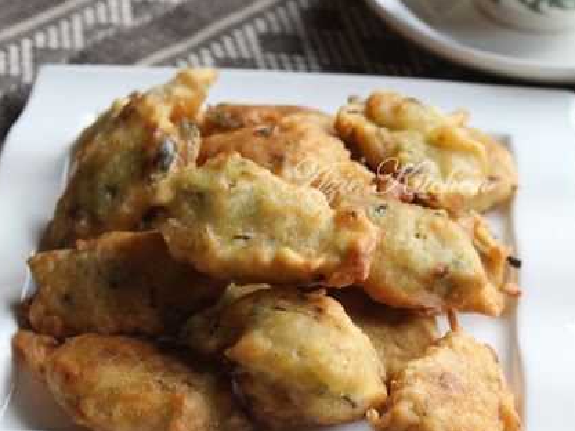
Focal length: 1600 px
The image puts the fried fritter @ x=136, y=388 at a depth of 18.2 in.
